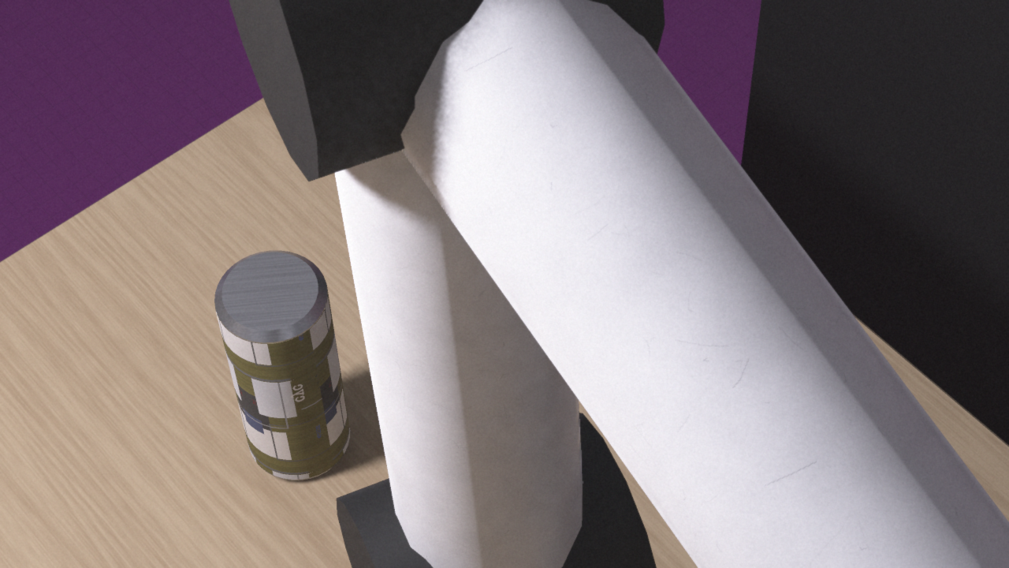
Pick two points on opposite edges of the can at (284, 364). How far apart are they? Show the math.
Real span ≈ 5.1 cm
Endpoints: (231, 374), (337, 356)
Span in the image = √((337 - 231)² + (374 - 356)²) = 108 px
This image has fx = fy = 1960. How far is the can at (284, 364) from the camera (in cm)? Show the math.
Distance = focal length · real span / span in the image = 1960 · 5.1 / 108 = 92.6 cm
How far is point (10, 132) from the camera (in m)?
2.125
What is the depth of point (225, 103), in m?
2.143
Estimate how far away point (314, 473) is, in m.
1.001
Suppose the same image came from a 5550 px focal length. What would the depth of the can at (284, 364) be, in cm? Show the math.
Distance = focal length · real span / span in the image = 5550 · 5.1 / 108 = 262.1 cm
